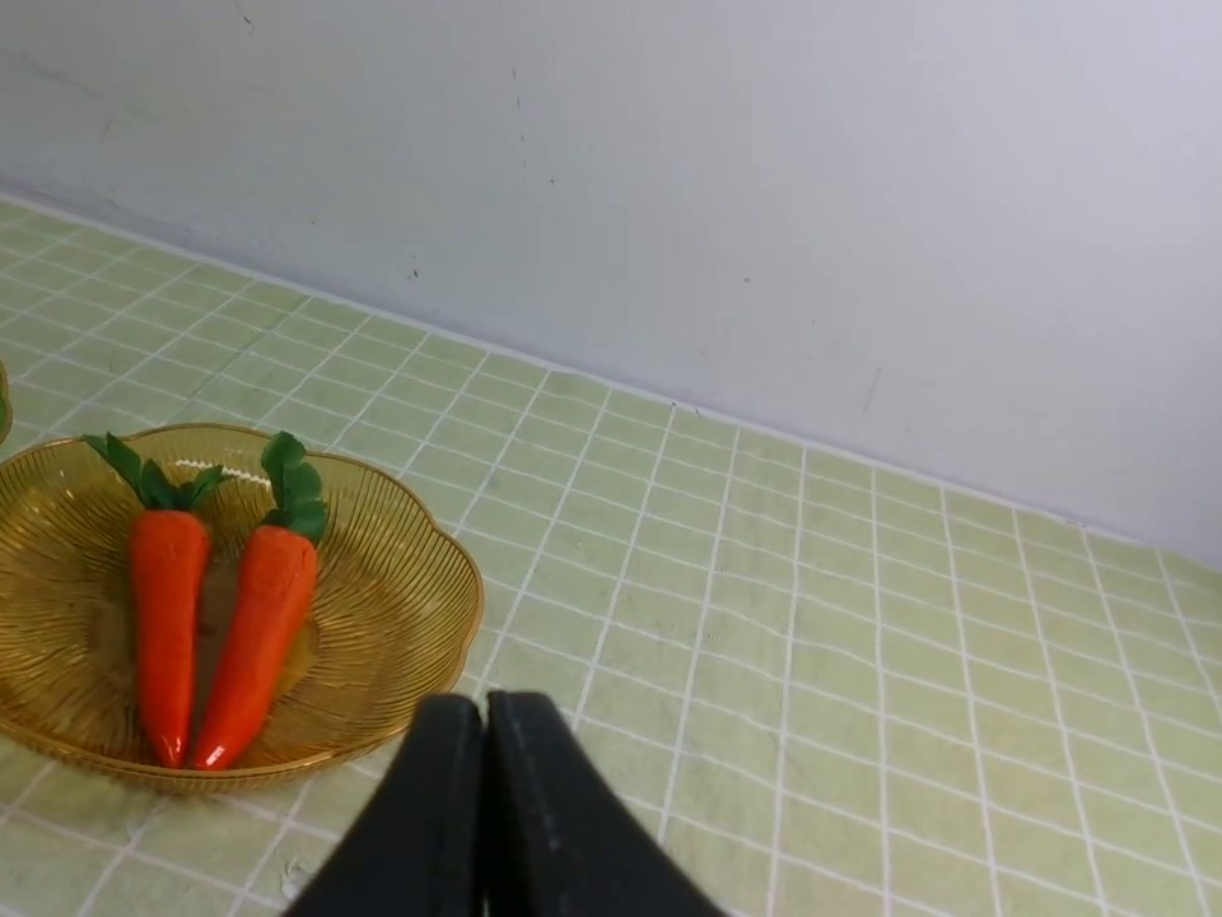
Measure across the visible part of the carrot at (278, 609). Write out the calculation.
True size ≈ 3.3 cm
Edges: (236, 599), (305, 616)
Apparent size = sqrt((305 - 236)^2 + (616 - 599)^2) = 71 px
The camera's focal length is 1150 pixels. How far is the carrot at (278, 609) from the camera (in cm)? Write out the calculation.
Depth = focal length * true size / apparent size = 1150 * 3.3 / 71 = 53.5 cm
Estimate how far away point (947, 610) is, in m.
0.698
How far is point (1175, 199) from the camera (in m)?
0.699
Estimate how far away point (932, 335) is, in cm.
78.9
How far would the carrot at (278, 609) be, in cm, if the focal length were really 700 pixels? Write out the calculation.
Depth = focal length * true size / apparent size = 700 * 3.3 / 71 = 32.5 cm
